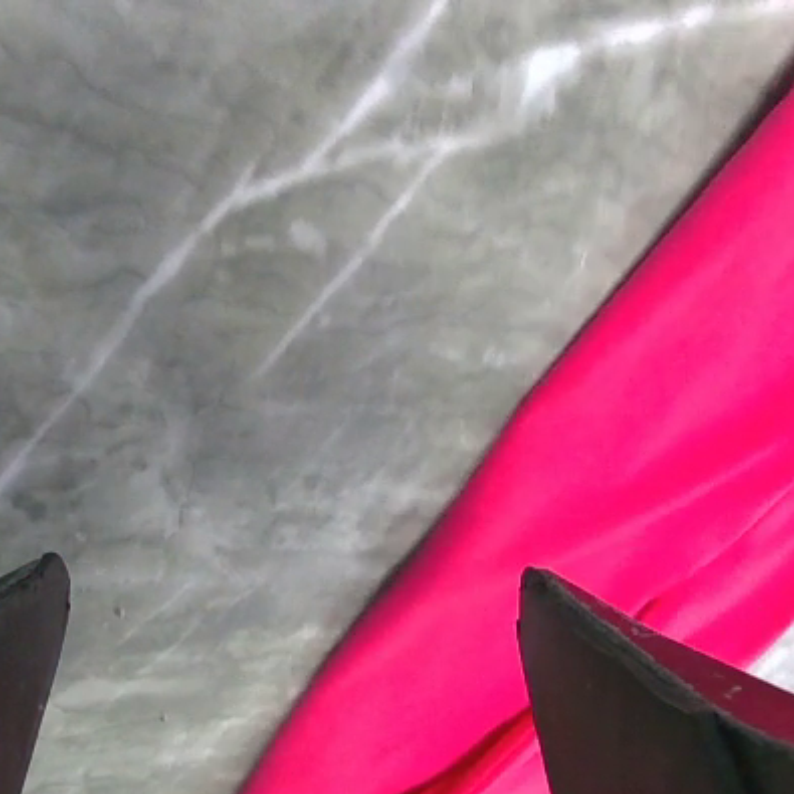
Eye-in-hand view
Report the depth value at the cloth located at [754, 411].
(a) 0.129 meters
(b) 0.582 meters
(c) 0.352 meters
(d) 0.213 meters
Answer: (d) 0.213 meters
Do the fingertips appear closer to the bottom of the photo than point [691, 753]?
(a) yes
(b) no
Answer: (b) no
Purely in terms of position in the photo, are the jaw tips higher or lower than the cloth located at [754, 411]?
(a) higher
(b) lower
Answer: (b) lower
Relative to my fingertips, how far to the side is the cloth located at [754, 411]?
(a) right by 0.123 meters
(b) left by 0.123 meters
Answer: (a) right by 0.123 meters
